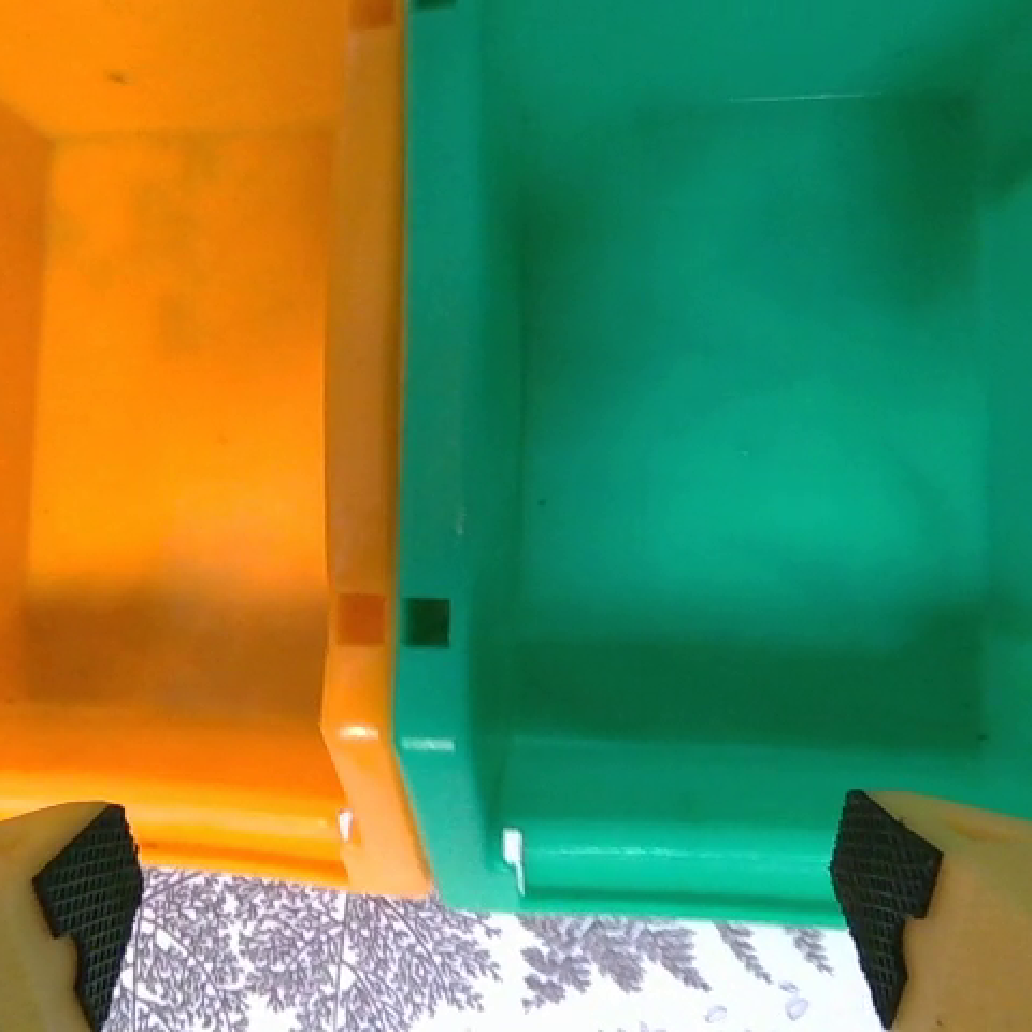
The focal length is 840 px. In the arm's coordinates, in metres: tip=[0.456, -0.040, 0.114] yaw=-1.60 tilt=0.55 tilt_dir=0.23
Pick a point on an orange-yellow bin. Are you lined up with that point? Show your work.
Orange-yellow bin: pixel (106, 431)
Going straight down, the gripper lands at: (548, 715)
Gap right in the image ≈ -0.105 m
Gap up in the image ≈ 0.069 m
Image right, in the arm's axes = (cos(yaw), sin(yaw)) = (cos(-1.60), sin(-1.60)) = (-0.029, -1.000)
Image up, in the arm's axes = (-sin(yaw), cos(yaw)) = (1.000, -0.029)
Move = gap right × image right + gap up × image up = -0.105 × (-0.029, -1.000) + 0.069 × (1.000, -0.029) = (0.072, 0.103) m
Target = tip + move = (0.456, -0.040) + (0.072, 0.103) = (0.528, 0.063) m
Length of the move = √(0.072² + 0.103²) = 0.126 m
Lined up (within 0.02 m)? 0.126 ≥ 0.02, so no
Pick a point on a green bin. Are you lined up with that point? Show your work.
Green bin: pixel (749, 431)
Going straight down, the gripper lands at: (548, 715)
Gap right in the image ≈ 0.046 m
Gap up in the image ≈ 0.062 m
Image right, in the arm's axes = (cos(yaw), sin(yaw)) = (cos(-1.60), sin(-1.60)) = (-0.029, -1.000)
Image up, in the arm's axes = (-sin(yaw), cos(yaw)) = (1.000, -0.029)
Move = gap right × image right + gap up × image up = 0.046 × (-0.029, -1.000) + 0.062 × (1.000, -0.029) = (0.061, -0.048) m
Target = tip + move = (0.456, -0.040) + (0.061, -0.048) = (0.517, -0.088) m
Length of the move = √(0.061² + (-0.048)²) = 0.078 m
Lined up (within 0.02 m)? 0.078 ≥ 0.02, so no
